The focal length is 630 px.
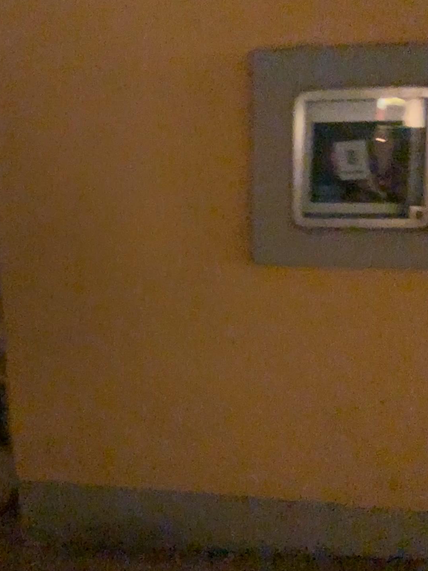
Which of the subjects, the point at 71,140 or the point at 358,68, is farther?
the point at 71,140

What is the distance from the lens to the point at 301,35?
2.00m

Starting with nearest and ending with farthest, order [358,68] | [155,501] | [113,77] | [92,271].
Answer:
1. [358,68]
2. [113,77]
3. [92,271]
4. [155,501]

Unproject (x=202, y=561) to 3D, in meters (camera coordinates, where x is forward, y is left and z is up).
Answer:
(2.40, 0.04, -1.01)

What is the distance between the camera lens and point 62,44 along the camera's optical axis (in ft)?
6.81

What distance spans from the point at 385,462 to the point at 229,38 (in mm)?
1583

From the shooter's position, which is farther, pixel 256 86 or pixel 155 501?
pixel 155 501

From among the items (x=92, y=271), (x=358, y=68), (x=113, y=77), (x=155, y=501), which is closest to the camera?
(x=358, y=68)

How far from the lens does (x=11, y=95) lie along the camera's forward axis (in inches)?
84.4

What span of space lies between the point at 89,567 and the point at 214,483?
550 mm

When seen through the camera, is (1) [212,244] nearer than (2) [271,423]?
Yes

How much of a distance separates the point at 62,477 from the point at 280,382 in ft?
3.10

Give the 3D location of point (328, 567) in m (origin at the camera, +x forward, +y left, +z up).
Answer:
(2.35, -0.41, -1.00)

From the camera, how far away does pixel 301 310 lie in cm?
223

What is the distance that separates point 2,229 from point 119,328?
56 centimetres

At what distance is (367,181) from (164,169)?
2.28 feet

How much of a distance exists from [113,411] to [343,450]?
2.82 feet

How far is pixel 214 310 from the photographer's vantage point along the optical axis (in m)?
2.27

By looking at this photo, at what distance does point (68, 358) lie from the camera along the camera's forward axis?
7.81ft

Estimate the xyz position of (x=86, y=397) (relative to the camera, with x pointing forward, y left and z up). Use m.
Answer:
(2.42, 0.48, -0.42)

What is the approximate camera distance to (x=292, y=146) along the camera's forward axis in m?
2.10

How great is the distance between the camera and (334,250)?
2.10 metres

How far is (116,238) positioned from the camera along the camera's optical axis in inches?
88.1
